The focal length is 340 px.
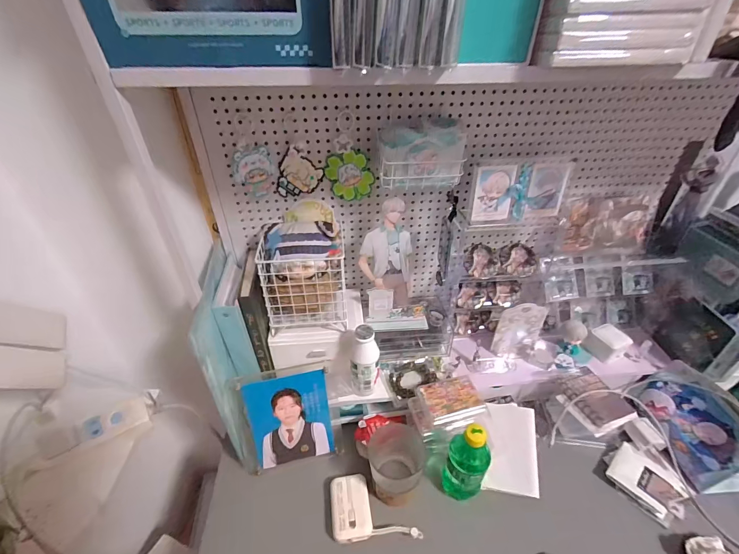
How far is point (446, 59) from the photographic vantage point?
0.309 meters

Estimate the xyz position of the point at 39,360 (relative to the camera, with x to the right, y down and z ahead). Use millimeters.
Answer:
(-331, 83, 345)

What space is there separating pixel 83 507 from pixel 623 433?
0.832 meters

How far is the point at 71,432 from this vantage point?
431mm

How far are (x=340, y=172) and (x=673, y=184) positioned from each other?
0.638 m

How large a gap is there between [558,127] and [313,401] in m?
0.607

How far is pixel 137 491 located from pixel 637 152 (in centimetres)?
116.2

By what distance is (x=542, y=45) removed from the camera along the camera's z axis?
328mm

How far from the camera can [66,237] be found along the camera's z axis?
0.562 m

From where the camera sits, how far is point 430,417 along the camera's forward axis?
0.545 metres

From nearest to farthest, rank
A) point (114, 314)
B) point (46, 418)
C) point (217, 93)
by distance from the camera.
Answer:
point (46, 418), point (217, 93), point (114, 314)

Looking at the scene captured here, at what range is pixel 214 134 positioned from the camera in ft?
1.708

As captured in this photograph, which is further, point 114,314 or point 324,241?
point 114,314

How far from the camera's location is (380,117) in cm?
53.1

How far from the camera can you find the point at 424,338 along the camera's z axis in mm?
719

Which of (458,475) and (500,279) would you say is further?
(500,279)

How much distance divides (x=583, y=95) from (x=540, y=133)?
0.077 m

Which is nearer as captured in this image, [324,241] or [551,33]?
[551,33]

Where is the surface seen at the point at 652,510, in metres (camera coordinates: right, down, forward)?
(0.440, 0.364, 0.537)

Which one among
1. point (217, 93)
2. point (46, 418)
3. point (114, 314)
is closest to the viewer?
point (46, 418)

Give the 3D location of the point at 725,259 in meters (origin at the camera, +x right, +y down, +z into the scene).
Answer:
(0.623, -0.030, 0.602)

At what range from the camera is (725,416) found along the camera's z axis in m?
0.586

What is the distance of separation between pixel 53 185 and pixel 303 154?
1.281 ft
